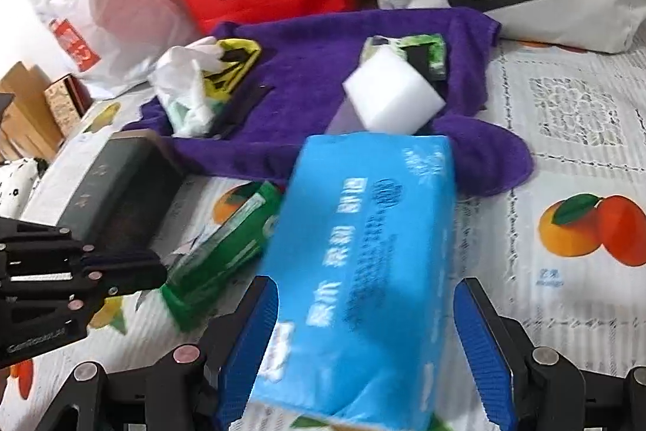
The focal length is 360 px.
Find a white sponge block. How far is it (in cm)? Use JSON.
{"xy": [392, 100], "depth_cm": 22.7}
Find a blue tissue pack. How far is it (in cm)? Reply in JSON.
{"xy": [357, 259], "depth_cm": 16.0}
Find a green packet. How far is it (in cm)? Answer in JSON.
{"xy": [200, 275], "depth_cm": 21.7}
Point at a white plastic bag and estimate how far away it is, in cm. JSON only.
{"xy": [109, 15], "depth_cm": 35.6}
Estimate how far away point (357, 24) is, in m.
0.369
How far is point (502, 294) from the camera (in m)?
0.191
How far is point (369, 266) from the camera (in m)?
0.156
